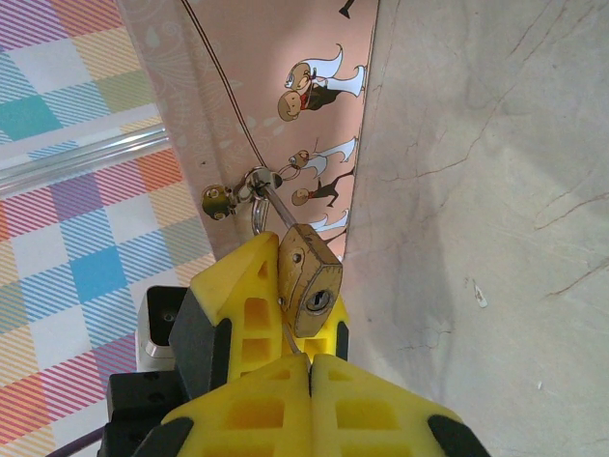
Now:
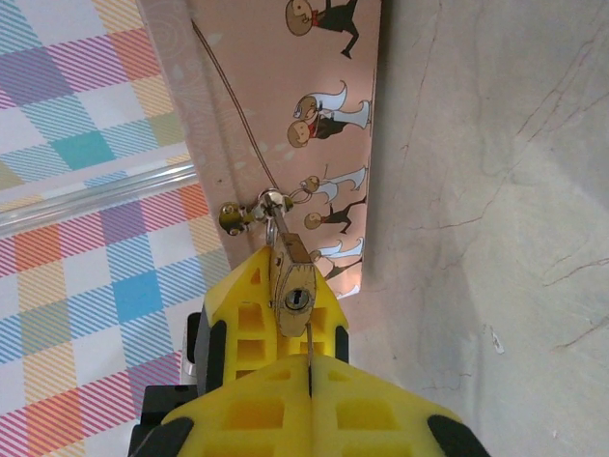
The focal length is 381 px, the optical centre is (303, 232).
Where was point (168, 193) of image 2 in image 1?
[125, 164]
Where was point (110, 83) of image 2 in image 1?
[47, 40]
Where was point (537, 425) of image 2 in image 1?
[520, 378]
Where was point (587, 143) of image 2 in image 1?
[600, 51]
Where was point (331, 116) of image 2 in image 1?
moved
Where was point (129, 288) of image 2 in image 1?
[89, 266]
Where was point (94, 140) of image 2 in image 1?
[35, 106]
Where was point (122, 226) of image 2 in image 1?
[76, 201]
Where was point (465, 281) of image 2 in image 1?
[446, 233]
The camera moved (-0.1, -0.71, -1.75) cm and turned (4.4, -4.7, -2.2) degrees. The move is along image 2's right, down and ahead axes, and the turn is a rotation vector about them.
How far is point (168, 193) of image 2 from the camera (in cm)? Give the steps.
Same point in image 1: (125, 164)
Lens distortion: small
Without the rotation = (125, 164) rotated by (-4.4, 4.7, 2.2) degrees = (165, 190)
Shift in x = 165 - 168 = -3 px, too small to triangulate
Depth by eye: about 85.1 cm
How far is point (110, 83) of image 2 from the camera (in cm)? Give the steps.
Same point in image 1: (47, 40)
Lens distortion: small
Without the rotation = (47, 40) rotated by (-4.4, 4.7, 2.2) degrees = (104, 75)
Shift in y = 75 - 83 = -8 px, too small to triangulate
Depth by eye: about 62.4 cm
